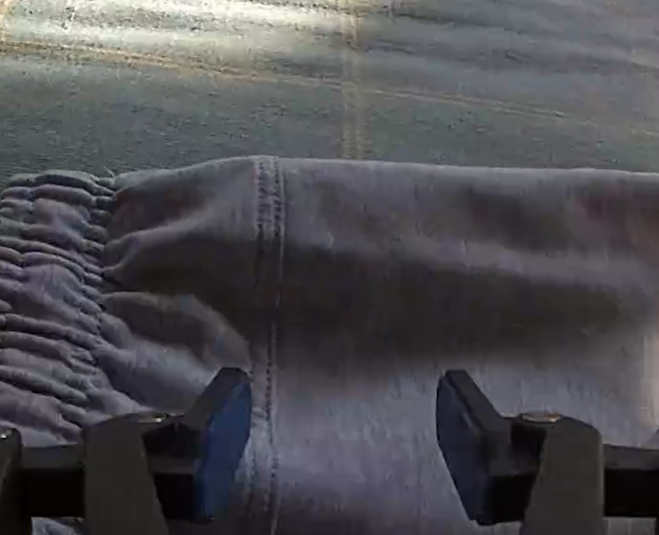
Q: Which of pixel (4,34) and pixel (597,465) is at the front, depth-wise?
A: Pixel (597,465) is closer to the camera.
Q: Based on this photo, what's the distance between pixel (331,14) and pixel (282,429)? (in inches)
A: ~7.8 in
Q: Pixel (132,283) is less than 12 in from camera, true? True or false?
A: True
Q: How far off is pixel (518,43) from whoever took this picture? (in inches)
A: Approximately 12.6 in.
